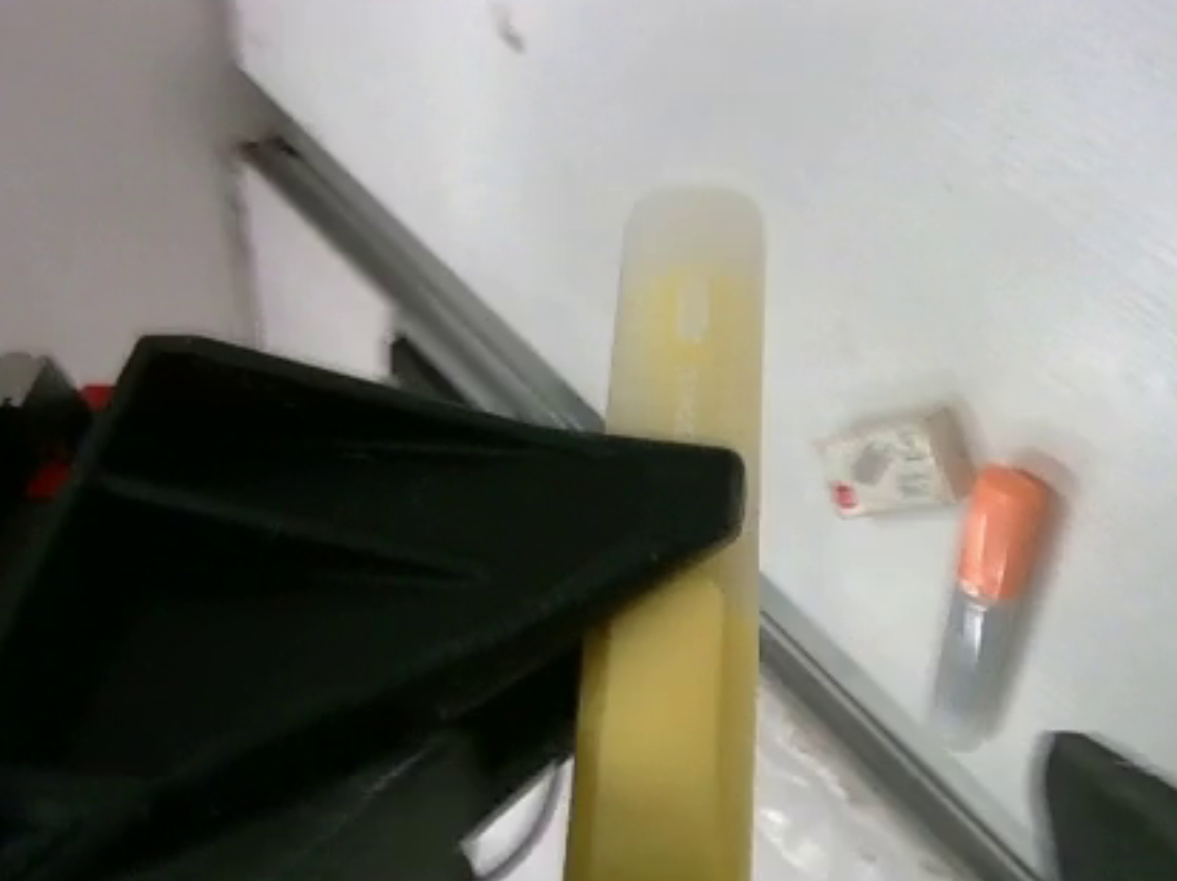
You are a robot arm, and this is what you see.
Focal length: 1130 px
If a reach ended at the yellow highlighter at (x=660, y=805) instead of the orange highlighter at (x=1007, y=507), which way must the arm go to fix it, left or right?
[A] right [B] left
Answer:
A
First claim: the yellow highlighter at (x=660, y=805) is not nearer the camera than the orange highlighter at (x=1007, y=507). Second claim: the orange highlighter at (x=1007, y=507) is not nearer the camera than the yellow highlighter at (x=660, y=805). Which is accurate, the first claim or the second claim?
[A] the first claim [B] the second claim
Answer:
B
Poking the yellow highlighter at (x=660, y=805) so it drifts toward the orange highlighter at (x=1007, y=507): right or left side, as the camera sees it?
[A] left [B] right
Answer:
A
